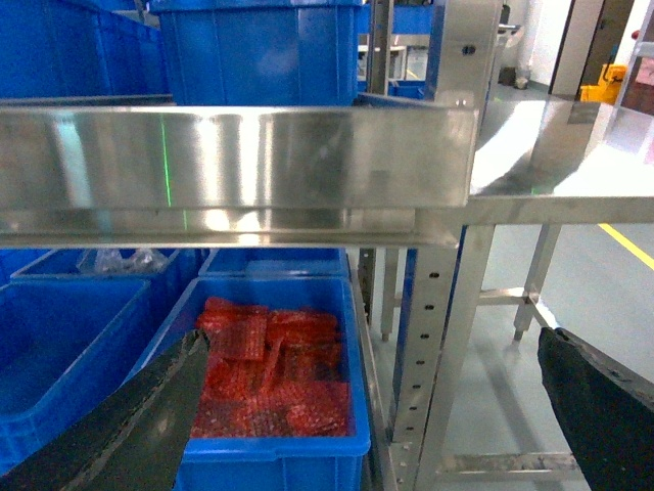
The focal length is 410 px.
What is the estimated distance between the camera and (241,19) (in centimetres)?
66.4

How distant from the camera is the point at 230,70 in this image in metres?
0.697

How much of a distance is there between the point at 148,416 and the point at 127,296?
3.132 ft

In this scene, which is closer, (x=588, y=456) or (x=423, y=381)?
(x=588, y=456)

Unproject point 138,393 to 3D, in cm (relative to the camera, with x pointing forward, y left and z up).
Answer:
(7.5, 3.6, -2.5)

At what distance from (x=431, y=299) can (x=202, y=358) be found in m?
0.451

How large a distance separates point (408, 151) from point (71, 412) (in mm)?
635

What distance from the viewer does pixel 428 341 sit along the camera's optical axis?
0.558m

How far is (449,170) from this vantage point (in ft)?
0.942

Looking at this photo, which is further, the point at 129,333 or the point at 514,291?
the point at 514,291

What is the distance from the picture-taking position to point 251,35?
67.3cm

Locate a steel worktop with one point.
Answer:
[553,152]

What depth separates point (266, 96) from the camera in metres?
0.714

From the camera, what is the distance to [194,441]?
0.500m

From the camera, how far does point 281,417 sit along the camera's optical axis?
0.628m

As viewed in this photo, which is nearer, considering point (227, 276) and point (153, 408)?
point (153, 408)

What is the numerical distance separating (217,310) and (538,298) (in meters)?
0.985

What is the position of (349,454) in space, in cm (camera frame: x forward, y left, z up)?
(50.0, -2.0, -24.5)
